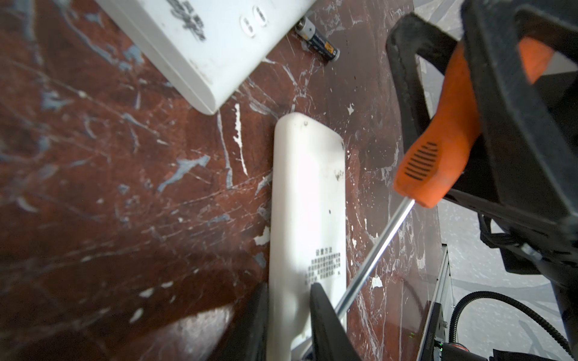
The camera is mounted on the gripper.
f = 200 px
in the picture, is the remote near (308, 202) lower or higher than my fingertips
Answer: The remote near (308, 202) is higher in the picture.
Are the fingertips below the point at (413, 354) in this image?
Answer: No.
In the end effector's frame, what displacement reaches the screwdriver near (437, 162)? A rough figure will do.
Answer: 0.06 meters right, 0.06 meters up and 0.02 meters forward, relative to the hand.
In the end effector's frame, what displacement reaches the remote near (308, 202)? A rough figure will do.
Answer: 0.01 meters right, 0.03 meters up and 0.02 meters forward, relative to the hand.
